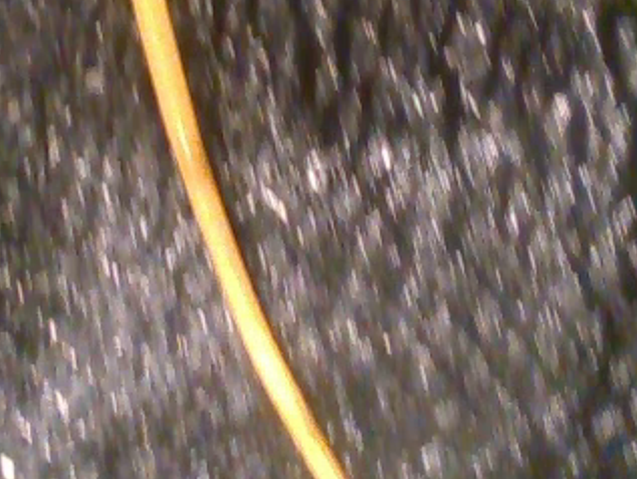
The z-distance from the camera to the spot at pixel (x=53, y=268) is 10 inches.
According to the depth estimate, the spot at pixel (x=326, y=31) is 9 inches from the camera.
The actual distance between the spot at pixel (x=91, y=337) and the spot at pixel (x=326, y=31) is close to 3 inches.
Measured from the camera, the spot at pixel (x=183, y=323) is 10 inches away.
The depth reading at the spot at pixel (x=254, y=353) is 10 inches.
